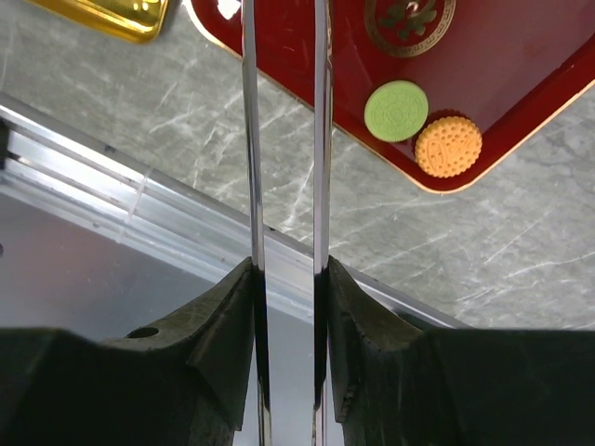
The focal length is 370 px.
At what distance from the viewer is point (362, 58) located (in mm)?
242

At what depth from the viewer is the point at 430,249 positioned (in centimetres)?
35.5

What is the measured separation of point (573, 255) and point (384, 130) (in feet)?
0.81

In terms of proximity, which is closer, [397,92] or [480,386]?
[480,386]

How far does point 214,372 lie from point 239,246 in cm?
28.4

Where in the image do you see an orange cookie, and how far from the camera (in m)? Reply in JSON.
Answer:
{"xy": [448, 145], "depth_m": 0.268}

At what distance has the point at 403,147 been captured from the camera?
0.28 m

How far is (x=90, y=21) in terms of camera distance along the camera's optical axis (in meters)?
0.23

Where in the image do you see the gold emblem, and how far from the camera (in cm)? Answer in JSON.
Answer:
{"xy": [409, 19], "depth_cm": 22.7}

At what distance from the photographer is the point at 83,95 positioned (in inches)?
10.55

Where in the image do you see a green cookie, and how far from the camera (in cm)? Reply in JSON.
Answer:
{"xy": [397, 111], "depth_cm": 25.7}

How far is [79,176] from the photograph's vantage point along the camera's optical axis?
0.31 metres

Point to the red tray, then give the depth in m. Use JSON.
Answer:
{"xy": [521, 56], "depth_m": 0.239}

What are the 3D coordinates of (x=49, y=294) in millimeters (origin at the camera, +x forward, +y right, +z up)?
(412, -290, -83)

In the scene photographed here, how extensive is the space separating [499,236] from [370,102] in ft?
0.62

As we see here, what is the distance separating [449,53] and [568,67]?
0.08 metres

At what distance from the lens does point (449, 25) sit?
0.750 ft

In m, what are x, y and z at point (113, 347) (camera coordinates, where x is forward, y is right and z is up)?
(0.043, -0.023, -0.015)

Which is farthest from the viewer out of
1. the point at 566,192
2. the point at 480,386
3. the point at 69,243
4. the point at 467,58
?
the point at 69,243

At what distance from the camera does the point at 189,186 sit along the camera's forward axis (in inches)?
12.45

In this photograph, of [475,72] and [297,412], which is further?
[297,412]
